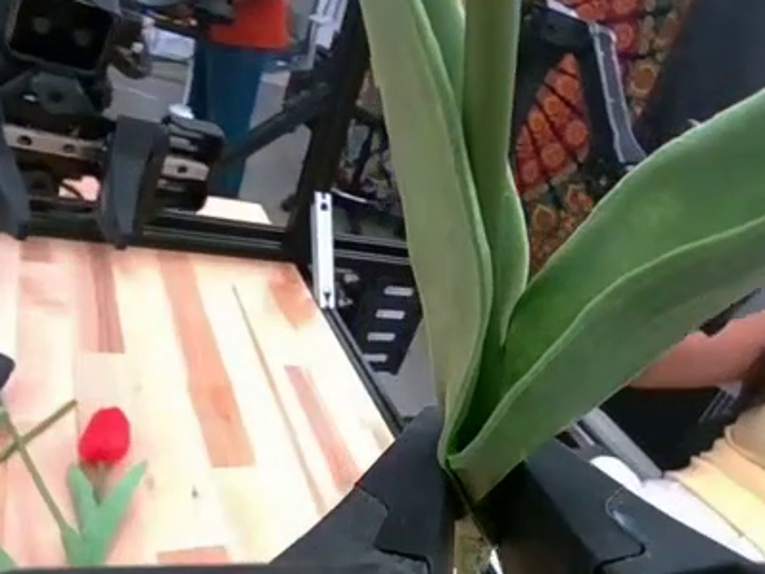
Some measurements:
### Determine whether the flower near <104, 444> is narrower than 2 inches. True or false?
true

